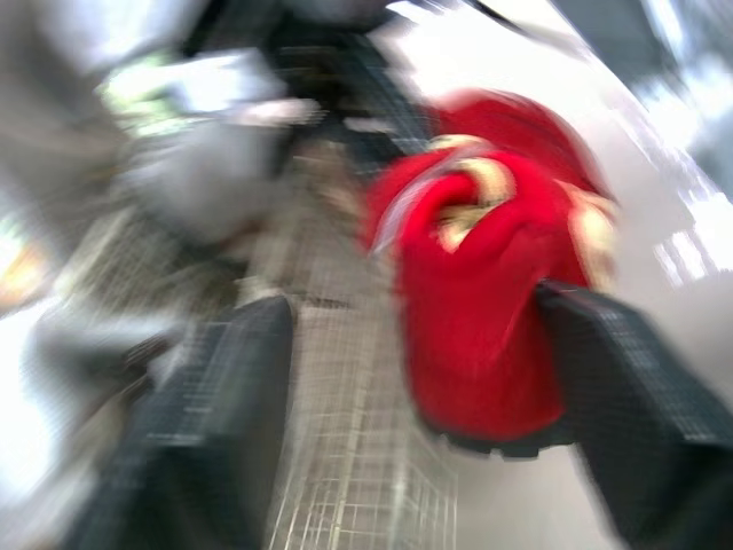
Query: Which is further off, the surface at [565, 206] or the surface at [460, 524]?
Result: The surface at [460, 524].
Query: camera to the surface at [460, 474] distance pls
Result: 23.8 cm.
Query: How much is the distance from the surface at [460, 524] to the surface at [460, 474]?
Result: 2.3 cm.
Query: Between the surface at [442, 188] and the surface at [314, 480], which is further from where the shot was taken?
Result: The surface at [314, 480].
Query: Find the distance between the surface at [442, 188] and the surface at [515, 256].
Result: 2.3 cm.
